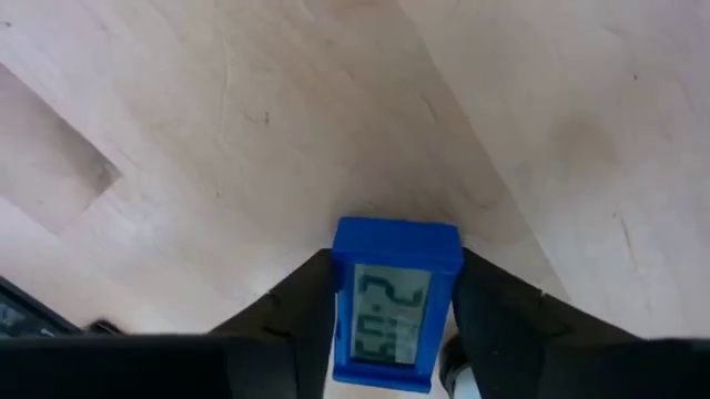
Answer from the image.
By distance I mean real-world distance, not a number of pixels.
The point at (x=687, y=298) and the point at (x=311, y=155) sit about 4.7 inches from each other.
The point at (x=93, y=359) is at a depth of 1.4 inches.
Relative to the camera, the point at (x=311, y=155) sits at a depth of 3.9 inches.
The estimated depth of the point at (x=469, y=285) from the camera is 3.5 inches.
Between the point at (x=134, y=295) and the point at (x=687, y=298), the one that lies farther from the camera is the point at (x=134, y=295).
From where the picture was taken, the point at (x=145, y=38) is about 3.5 inches away.
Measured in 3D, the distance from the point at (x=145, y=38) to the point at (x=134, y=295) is 4.1 inches.
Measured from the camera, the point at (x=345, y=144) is 3.8 inches away.
